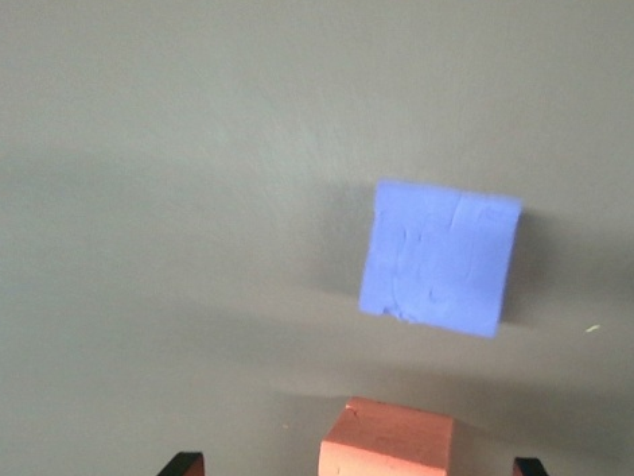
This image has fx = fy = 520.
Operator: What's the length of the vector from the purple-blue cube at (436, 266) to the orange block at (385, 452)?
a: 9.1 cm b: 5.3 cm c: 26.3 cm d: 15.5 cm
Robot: a
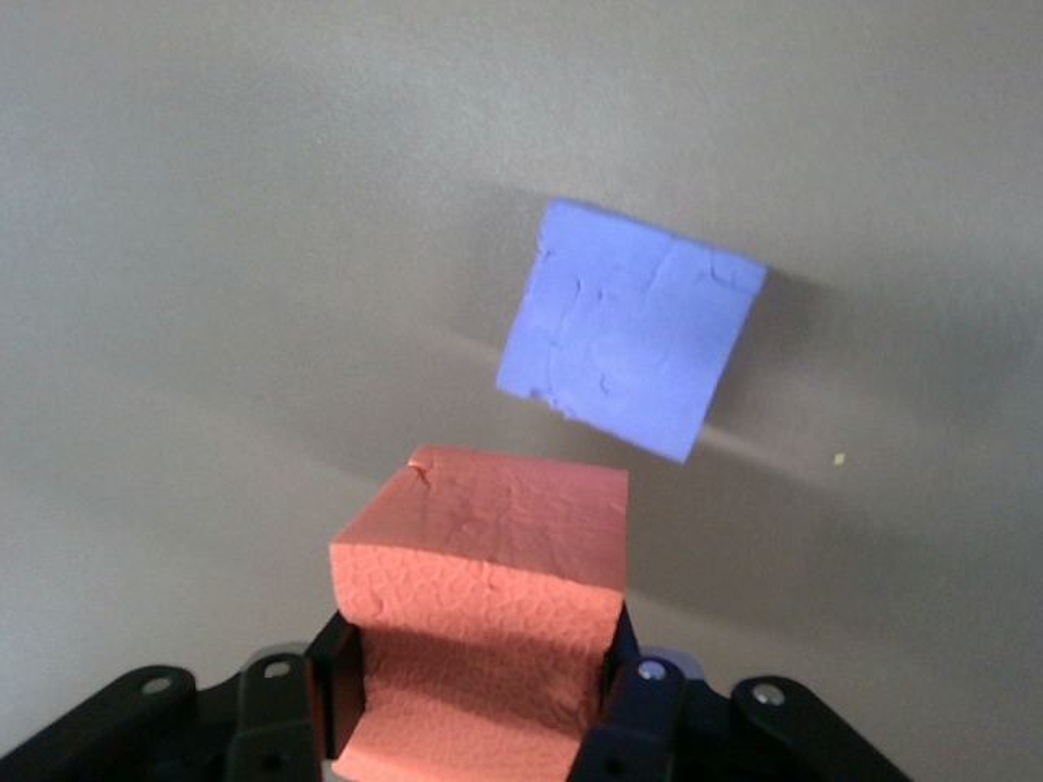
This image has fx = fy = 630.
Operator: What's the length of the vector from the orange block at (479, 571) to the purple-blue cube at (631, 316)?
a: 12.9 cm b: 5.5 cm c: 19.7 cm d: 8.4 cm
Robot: d
